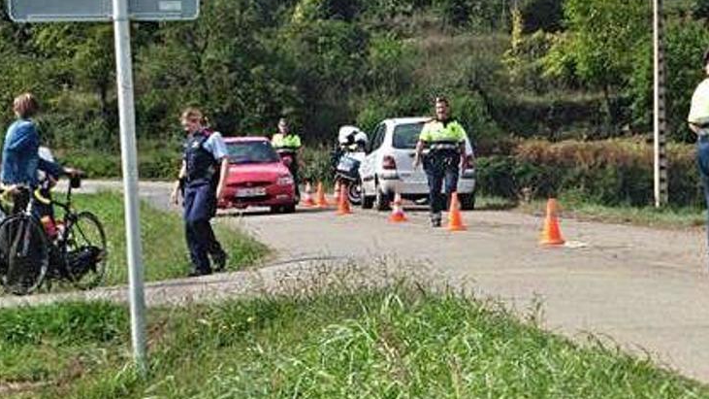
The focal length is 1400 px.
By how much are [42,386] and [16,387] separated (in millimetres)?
166

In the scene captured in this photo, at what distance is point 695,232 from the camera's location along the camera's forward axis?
1681 centimetres

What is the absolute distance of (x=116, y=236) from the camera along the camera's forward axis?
21.7 meters

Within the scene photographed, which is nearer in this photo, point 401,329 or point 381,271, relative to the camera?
point 401,329

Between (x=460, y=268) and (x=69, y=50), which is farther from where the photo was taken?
(x=69, y=50)

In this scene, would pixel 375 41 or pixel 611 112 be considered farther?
pixel 375 41

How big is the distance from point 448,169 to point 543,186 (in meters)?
14.5

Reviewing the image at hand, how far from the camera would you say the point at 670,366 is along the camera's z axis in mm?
6956

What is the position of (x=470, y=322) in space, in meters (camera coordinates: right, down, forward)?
(0.64, 0.67, 7.64)

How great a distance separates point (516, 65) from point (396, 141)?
38.6m

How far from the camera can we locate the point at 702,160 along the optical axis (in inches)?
454

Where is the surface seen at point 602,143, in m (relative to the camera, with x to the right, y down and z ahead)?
(8.70, -1.97, 48.90)

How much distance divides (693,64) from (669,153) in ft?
46.2

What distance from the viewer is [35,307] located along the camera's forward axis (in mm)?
10632

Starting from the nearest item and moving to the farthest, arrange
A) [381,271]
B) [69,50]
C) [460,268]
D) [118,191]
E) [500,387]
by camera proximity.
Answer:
[500,387]
[381,271]
[460,268]
[118,191]
[69,50]

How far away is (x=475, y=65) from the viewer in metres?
61.2

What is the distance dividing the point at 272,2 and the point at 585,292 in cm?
7050

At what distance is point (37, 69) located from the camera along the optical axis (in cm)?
6499

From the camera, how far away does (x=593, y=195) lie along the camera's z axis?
101 ft

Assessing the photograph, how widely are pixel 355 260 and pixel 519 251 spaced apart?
1917 mm

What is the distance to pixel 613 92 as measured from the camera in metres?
58.4

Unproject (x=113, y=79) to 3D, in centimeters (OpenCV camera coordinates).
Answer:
(-1088, -544, 6349)

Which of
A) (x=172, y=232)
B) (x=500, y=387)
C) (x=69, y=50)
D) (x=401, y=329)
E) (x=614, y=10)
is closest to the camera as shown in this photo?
(x=500, y=387)
